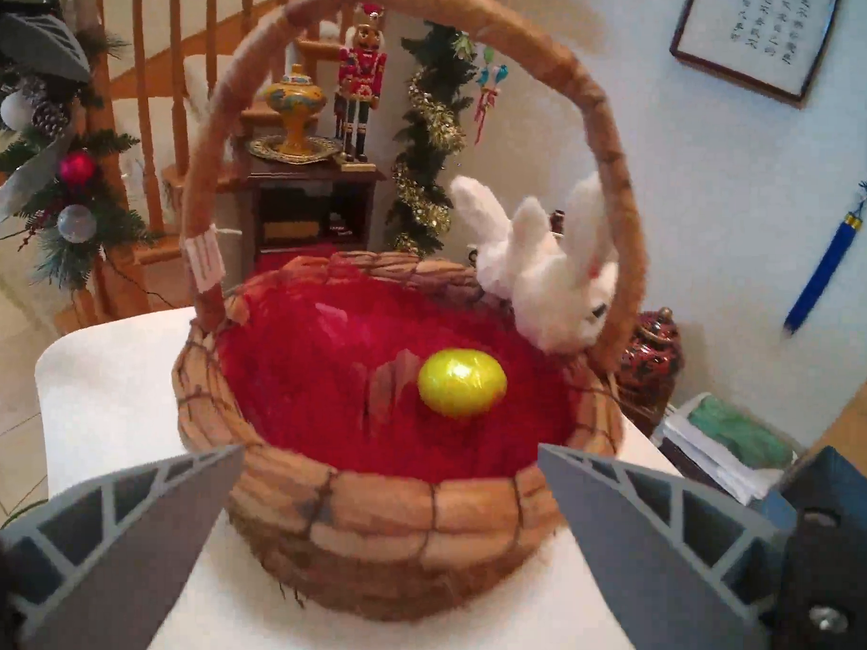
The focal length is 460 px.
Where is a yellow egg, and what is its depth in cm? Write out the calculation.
Location: (461, 381)
Endpoints: (417, 383), (506, 383)
Span in pixels = 506 - 417 = 89 px
Real span ≈ 4.4 cm
Distance from the camera = focal length · real span / span in pixels = 460 · 4.4 / 89 = 22.7 cm
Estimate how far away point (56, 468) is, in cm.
28.8
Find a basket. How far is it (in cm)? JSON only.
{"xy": [368, 545], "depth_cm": 16.4}
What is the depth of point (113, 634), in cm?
6.8
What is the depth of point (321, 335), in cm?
30.3
